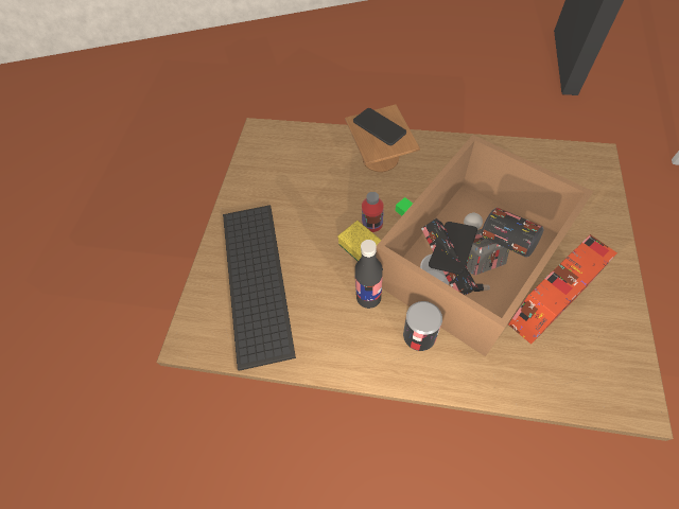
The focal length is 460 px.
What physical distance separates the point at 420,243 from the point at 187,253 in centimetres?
126.1

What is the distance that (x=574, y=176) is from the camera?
1.237 metres

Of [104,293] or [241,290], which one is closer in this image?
[241,290]

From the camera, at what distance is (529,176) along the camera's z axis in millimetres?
1069

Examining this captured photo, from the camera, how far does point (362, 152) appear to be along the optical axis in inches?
46.89

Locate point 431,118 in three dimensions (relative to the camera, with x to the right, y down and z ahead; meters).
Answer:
(0.482, -0.716, 2.392)

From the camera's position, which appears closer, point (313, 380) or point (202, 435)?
point (313, 380)

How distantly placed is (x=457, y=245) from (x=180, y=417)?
1.247m

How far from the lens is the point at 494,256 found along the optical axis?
3.404 feet

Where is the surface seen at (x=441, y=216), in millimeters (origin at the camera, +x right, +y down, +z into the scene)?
(268, -99, 1192)

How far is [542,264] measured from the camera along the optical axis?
91.6cm

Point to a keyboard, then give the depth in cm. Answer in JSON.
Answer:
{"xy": [257, 290], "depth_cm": 110.1}

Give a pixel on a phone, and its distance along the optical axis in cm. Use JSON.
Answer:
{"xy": [460, 245], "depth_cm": 100.7}

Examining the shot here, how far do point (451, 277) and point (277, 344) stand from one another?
1.350 feet

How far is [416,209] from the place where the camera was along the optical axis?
100.8 cm

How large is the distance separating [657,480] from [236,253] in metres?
1.532

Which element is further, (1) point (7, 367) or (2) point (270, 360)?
(1) point (7, 367)

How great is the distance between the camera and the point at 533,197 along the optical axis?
1110 millimetres

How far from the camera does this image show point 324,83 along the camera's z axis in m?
2.583

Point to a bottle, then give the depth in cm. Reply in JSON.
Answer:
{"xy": [368, 276], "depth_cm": 94.6}
